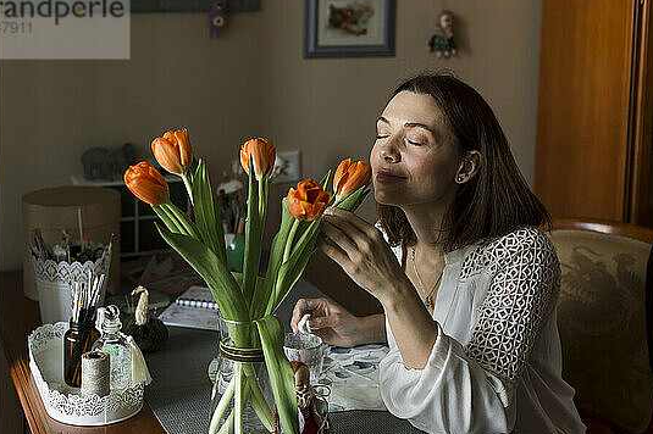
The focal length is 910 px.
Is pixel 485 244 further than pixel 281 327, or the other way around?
pixel 485 244

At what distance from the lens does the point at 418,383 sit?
1.23 metres

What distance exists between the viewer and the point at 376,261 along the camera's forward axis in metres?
1.18

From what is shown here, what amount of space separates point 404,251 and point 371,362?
8.1 inches

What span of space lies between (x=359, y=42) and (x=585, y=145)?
671 mm

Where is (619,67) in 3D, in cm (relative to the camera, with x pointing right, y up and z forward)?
(73, 37, 228)

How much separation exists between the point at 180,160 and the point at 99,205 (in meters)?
0.81

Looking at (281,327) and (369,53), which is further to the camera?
(369,53)

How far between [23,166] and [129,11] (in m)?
0.41

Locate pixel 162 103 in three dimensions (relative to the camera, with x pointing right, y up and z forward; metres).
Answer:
(-0.37, 0.26, 2.04)

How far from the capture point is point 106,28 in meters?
1.95

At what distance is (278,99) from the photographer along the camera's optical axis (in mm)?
2175

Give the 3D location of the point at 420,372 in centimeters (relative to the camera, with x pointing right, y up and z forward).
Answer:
(13, -21, 123)

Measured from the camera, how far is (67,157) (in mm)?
1962

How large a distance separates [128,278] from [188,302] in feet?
0.71

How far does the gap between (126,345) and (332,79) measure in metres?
1.09

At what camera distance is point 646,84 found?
2248mm

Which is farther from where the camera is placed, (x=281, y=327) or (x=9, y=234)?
(x=9, y=234)

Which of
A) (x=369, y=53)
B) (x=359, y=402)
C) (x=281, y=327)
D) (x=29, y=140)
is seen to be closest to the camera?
(x=281, y=327)

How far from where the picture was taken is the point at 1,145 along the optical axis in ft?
6.22

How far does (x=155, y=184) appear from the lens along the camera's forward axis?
3.54 feet

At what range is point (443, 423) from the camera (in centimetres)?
122

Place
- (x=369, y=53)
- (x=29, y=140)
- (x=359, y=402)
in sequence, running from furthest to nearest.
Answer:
(x=369, y=53) > (x=29, y=140) > (x=359, y=402)
